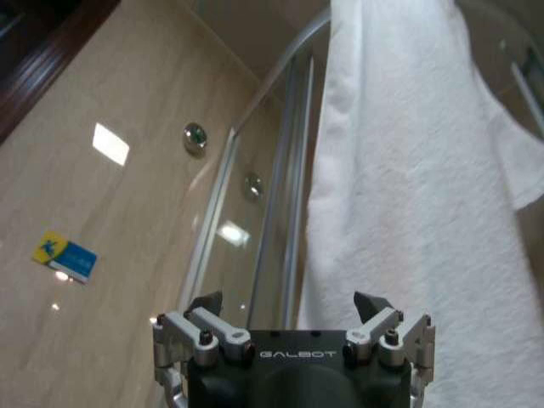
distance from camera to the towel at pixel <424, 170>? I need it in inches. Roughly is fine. 13 in from the camera.
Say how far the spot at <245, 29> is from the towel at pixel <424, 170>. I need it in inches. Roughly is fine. Best guess: 44 in.
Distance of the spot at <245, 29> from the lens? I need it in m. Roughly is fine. Looks like 1.25 m.
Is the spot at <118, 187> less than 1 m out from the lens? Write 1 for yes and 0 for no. 1
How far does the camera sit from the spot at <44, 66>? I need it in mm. I'd estimate 783 mm.
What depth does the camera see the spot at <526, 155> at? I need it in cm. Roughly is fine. It's roughly 45 cm from the lens.
